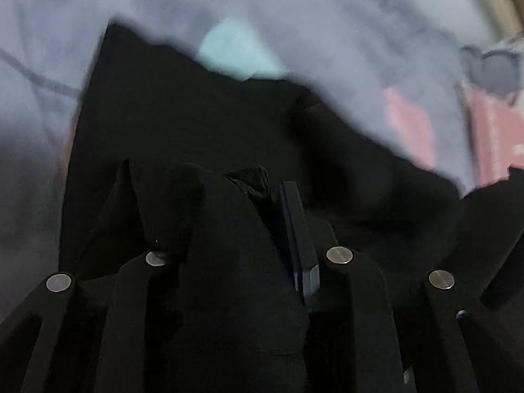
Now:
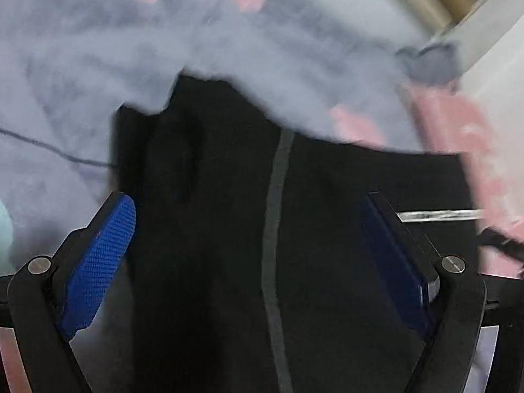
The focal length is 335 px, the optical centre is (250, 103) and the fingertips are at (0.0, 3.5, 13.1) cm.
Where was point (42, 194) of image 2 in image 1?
out of view
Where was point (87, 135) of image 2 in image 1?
[61, 52]
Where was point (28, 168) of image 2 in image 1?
out of view
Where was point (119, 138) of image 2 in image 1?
[96, 64]
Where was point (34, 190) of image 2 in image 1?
out of view
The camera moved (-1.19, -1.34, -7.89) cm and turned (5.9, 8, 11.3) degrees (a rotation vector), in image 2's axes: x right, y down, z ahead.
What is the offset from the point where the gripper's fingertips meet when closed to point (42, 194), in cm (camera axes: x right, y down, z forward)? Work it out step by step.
Match in image 1: out of view, so can't triangulate
Depth ≈ 18.3 cm
Right of the camera ≈ -13.7 cm
Down from the camera ≈ 6.0 cm
Offset = (right, down, depth) − fingertips = (-13.7, 6.0, 18.3) − (0.0, 3.5, 13.1) = (-13.7, 2.5, 5.2) cm
Is that point where the fingertips would close? no
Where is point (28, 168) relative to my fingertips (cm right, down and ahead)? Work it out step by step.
Match in image 1: out of view, so can't triangulate
Depth ≈ 18.6 cm
Right of the camera ≈ -14.9 cm
Down from the camera ≈ 4.4 cm
Offset = (right, down, depth) − fingertips = (-14.9, 4.4, 18.6) − (0.0, 3.5, 13.1) = (-14.9, 0.9, 5.5) cm
Is that point where the fingertips would close? no
